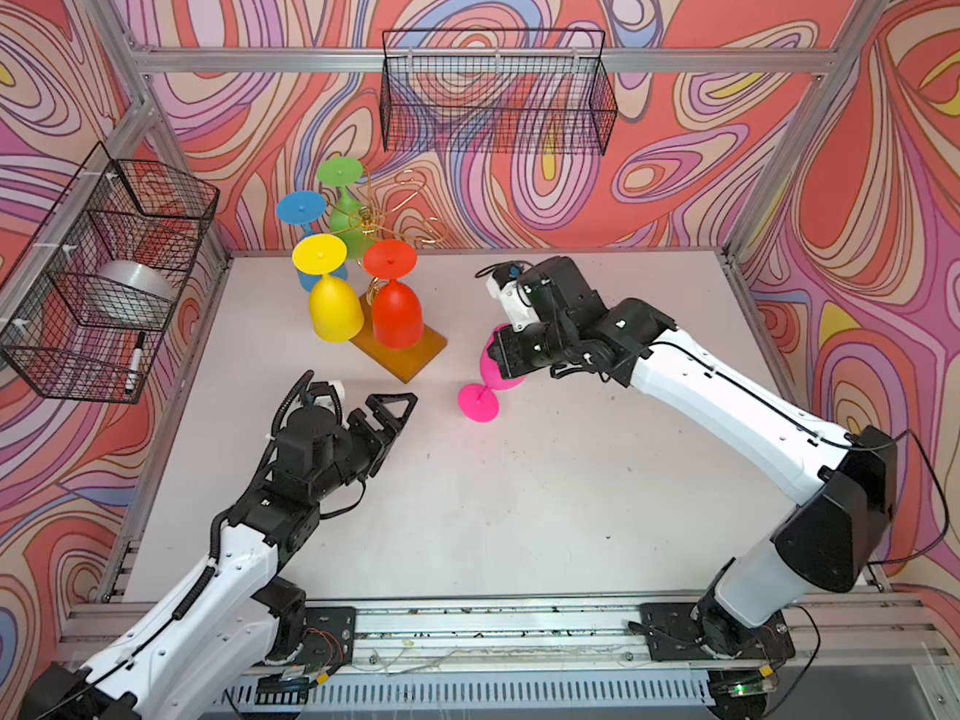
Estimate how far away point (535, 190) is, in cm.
116.9
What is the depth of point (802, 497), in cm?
45.2
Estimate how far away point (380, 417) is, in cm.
71.8
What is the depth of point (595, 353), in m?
0.547
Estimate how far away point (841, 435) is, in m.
0.453
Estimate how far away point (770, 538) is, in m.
0.550
